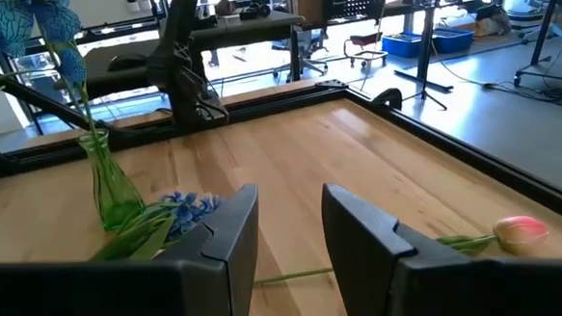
fingers -> the pink bud at (521, 230): lateral, vertical, depth (m)? -> 0.243 to the right, 0.133 down and 0.163 forward
What's the forward offset of the green leaf at (152, 242) from the fingertips along the tool axis (m)? -> 0.158
Quick one: fingertip distance to the green stem at (317, 272) (m)? -> 0.243
How should I move, left or right, to get my gripper in line with the green leaf at (152, 242)? -> left
